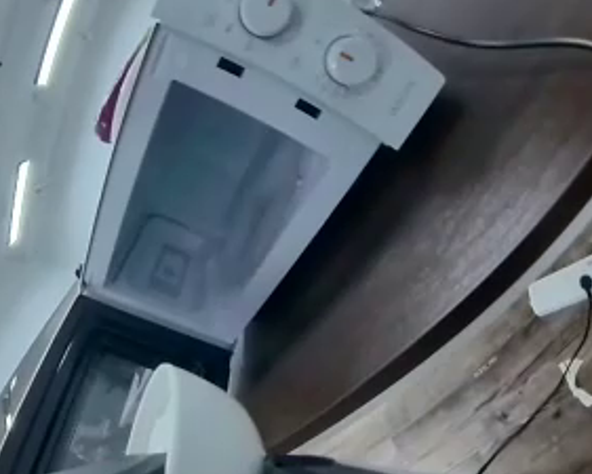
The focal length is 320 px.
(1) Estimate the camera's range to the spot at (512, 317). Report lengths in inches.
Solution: around 34.2 in
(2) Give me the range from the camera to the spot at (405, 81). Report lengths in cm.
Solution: around 27.1 cm
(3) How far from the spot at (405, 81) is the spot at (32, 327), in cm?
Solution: around 499.7 cm
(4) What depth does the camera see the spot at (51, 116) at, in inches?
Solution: around 148.4 in
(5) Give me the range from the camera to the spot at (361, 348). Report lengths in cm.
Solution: around 25.3 cm
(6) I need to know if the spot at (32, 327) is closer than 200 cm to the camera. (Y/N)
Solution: N
